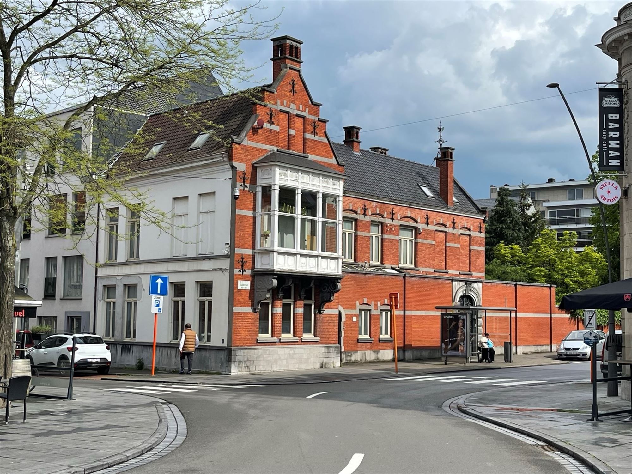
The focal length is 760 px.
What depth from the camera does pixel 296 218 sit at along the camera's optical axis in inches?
1133

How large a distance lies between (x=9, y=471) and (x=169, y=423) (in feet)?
16.0

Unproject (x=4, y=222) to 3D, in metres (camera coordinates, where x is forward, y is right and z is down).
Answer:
(15.16, -6.18, -0.29)

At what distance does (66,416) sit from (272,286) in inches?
564

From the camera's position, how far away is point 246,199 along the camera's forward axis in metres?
28.5

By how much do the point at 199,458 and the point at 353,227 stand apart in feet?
89.0

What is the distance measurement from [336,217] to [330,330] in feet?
15.7

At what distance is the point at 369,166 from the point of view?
40438mm

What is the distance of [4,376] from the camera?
15.3 metres

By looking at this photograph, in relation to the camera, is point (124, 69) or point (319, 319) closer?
point (124, 69)

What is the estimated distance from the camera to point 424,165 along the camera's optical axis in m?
45.0

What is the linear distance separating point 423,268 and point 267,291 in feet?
47.3

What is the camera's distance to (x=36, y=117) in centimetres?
1367

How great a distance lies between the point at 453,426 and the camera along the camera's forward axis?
13.8 meters

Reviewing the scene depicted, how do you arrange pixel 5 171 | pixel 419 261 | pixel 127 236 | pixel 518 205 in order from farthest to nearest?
pixel 518 205
pixel 419 261
pixel 127 236
pixel 5 171

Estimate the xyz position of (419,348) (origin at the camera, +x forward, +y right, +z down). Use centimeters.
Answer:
(3784, 512, 554)

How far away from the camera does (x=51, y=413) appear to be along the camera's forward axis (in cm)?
1452

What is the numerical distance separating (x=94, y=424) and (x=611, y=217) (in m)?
41.6

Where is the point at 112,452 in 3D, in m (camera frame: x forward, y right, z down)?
(10.40, -2.78, 2.95)

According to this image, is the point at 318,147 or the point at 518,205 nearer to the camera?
the point at 318,147

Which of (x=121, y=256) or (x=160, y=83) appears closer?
(x=160, y=83)

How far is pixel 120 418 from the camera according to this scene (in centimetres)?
1412

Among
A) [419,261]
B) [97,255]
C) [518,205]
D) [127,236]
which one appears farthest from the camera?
[518,205]
